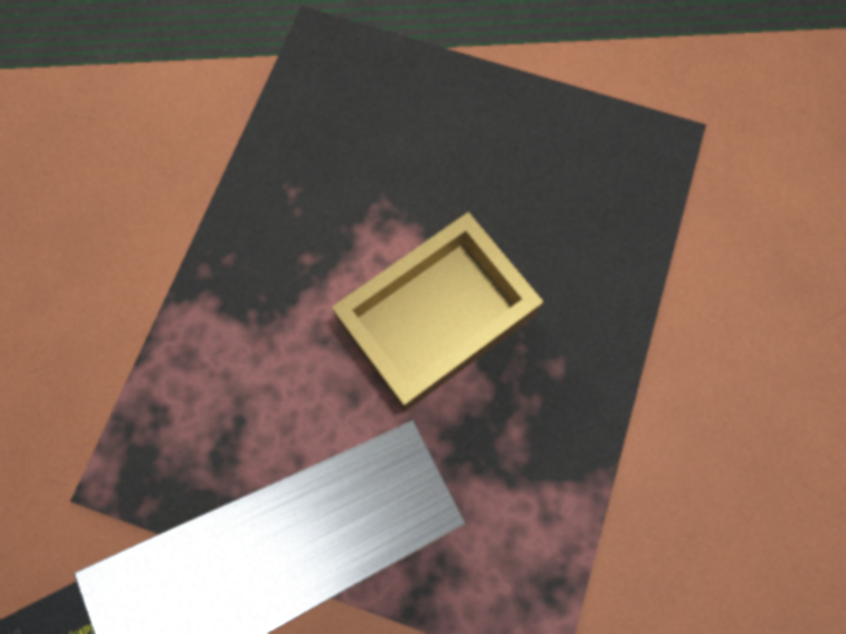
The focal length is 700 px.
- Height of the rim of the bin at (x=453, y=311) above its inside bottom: 16 mm
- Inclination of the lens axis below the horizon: 74°
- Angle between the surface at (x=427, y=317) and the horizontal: 0°
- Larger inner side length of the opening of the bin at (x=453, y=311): 63 mm
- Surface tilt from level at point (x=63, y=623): 0°
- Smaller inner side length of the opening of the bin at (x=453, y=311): 41 mm
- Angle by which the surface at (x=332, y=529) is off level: 19°
